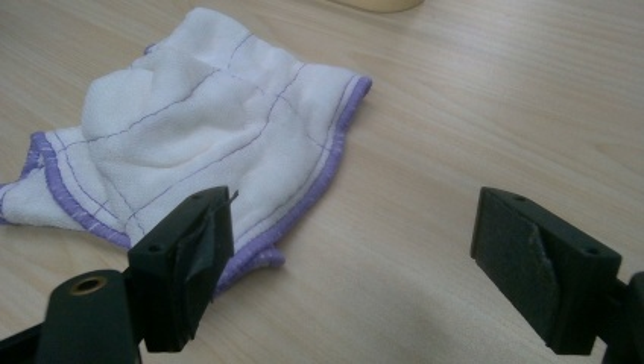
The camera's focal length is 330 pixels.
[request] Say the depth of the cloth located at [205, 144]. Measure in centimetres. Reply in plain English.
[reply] The camera is separated from the cloth located at [205, 144] by 17.0 centimetres.
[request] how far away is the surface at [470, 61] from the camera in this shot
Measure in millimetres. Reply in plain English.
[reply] The estimated depth of the surface at [470, 61] from the camera is 201 millimetres.
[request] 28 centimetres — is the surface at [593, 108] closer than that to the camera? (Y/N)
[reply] Y
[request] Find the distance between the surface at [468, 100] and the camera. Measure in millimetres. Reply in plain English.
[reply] The surface at [468, 100] appears at a camera distance of 184 millimetres.
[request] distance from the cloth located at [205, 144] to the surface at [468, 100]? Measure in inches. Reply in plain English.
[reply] distance from the cloth located at [205, 144] to the surface at [468, 100] is roughly 5.7 inches
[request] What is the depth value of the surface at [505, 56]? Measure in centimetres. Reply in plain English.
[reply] From where the picture was taken, the surface at [505, 56] is about 20.1 centimetres away.
